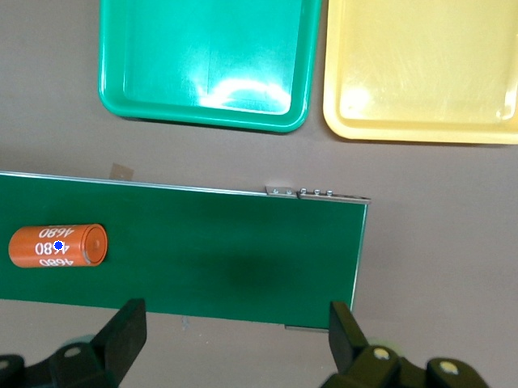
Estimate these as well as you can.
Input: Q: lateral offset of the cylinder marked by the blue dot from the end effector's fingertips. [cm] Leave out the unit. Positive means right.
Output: -19.6
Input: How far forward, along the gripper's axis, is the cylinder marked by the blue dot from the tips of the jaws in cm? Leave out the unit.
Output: 15.7
